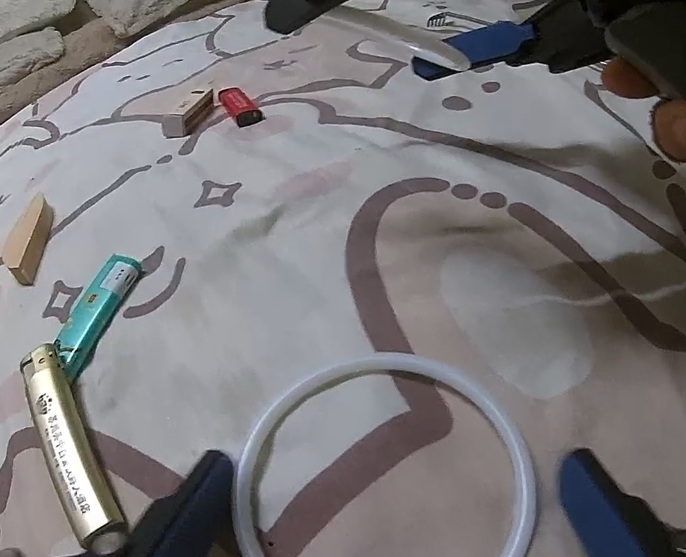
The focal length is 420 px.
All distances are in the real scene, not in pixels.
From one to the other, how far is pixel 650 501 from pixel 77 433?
185mm

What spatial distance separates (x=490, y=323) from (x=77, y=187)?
0.297 meters

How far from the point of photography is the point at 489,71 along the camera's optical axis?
0.291m

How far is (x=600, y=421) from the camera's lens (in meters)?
0.102

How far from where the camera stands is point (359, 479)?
0.337ft

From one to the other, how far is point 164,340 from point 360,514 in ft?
0.322

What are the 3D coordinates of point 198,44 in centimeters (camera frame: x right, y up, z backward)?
(-20.9, 33.2, -50.2)

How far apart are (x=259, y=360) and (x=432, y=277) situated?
6.7 centimetres

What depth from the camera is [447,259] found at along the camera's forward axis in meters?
0.155

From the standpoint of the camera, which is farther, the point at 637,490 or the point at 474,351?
the point at 474,351

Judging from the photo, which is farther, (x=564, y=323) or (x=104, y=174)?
(x=104, y=174)

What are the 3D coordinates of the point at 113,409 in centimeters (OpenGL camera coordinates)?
(-8.6, -4.4, -13.3)

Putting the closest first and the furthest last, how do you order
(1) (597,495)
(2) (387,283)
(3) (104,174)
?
(1) (597,495), (2) (387,283), (3) (104,174)

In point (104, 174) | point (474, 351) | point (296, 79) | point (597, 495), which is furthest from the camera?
point (296, 79)

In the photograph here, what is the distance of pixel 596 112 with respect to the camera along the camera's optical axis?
0.228 meters

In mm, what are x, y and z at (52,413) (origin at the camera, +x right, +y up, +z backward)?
(-107, -43, -120)

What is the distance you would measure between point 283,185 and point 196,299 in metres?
0.077

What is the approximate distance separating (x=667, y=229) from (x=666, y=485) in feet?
0.403

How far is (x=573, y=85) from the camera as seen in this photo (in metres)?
0.256

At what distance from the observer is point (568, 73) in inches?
10.71

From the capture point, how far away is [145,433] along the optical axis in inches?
4.87

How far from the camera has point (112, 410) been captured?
0.133 metres

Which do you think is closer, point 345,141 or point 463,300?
point 463,300
